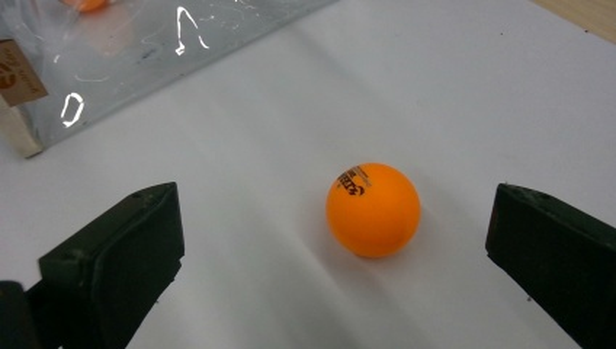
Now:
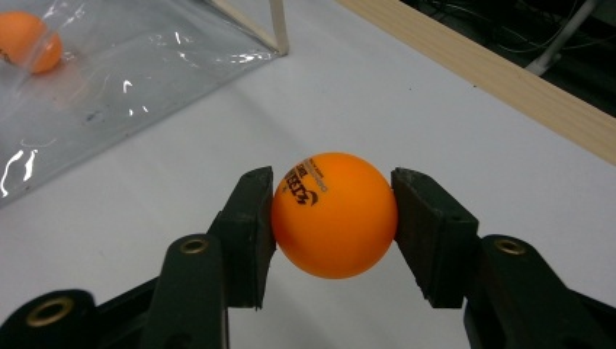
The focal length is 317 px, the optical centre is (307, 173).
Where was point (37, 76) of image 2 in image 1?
[94, 14]
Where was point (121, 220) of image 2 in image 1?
[175, 160]
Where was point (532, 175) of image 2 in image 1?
out of view
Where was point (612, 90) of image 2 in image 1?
out of view
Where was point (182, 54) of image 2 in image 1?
out of view
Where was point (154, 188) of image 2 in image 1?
[209, 129]
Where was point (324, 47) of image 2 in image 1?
out of view
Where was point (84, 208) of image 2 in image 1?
[138, 146]
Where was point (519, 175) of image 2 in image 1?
out of view
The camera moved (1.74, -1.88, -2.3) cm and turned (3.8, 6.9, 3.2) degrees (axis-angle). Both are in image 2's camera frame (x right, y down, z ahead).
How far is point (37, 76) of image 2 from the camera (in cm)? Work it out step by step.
In image 1: (94, 14)
Lens distortion: small
Without the rotation = (94, 14) rotated by (-3.8, -6.9, -3.2) degrees = (33, 40)
Shift in y = 40 - 76 = -36 px
Pixels from centre = 40 - 173 = -133 px
Depth = (focal length * move down - pixels from centre * move ahead) / shift = (317 * (-1.88) - (-133) * (-2.3)) / (-36) = (-595.96 - 305.9) / (-36) = -901.86 / (-36) = 25.1 cm
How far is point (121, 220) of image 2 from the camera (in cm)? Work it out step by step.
In image 1: (175, 160)
Lens distortion: small
Without the rotation = (175, 160) rotated by (-3.8, -6.9, -3.2) degrees = (128, 190)
Shift in y = 190 - 220 = -30 px
Pixels from centre = 190 - 173 = 17 px
Depth = (focal length * move down - pixels from centre * move ahead) / shift = (317 * (-1.88) - 17 * (-2.3)) / (-30) = (-595.96 - (-39.1)) / (-30) = -556.86 / (-30) = 18.6 cm
